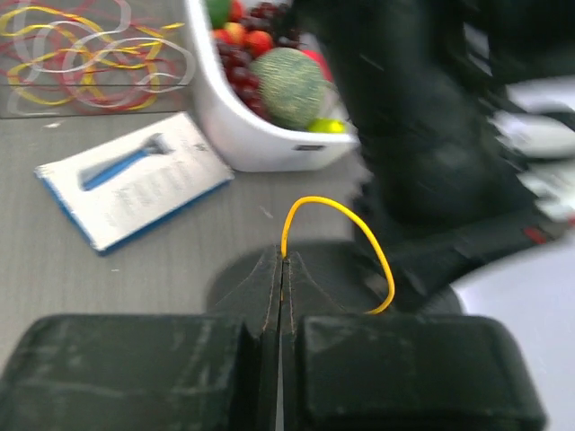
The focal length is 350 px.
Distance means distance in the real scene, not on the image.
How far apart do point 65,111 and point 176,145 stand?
14.3 cm

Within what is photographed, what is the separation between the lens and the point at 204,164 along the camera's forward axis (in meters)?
0.46

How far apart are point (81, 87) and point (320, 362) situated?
0.53 m

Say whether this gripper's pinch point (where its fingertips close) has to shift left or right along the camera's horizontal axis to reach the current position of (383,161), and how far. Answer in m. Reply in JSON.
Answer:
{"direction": "right", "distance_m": 0.043}

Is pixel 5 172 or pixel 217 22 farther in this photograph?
pixel 217 22

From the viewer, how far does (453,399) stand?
0.03 m

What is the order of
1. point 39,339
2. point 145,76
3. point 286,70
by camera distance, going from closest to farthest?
point 39,339 → point 286,70 → point 145,76

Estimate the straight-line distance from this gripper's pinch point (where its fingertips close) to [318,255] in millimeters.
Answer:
67

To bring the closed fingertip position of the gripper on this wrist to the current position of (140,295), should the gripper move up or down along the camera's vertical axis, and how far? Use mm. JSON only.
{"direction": "down", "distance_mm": 75}

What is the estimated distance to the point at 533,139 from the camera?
6.49 inches

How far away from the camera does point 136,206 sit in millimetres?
403

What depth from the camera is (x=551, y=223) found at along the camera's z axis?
0.14 metres

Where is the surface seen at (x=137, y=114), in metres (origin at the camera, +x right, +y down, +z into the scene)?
(-0.210, -0.139, 0.483)

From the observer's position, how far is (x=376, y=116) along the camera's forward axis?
13.4 centimetres

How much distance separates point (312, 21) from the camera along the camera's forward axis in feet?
0.40

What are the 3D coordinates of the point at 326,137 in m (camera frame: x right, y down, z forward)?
(0.045, -0.093, 0.425)

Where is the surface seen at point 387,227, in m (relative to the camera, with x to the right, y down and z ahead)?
(0.049, 0.006, 0.173)

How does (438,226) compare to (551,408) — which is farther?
(551,408)

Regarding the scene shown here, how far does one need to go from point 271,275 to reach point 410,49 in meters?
0.09

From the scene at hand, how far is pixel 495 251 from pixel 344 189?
1.476ft

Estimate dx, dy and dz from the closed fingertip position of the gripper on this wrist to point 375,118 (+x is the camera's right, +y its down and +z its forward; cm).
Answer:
(3.6, -5.5, -1.4)

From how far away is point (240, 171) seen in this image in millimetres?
509

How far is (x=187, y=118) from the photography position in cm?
47.6

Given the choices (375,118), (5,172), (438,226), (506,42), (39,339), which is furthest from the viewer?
(5,172)

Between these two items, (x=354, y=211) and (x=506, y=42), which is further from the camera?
(x=354, y=211)

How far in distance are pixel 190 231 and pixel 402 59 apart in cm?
38.4

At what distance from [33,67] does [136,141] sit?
0.16 meters
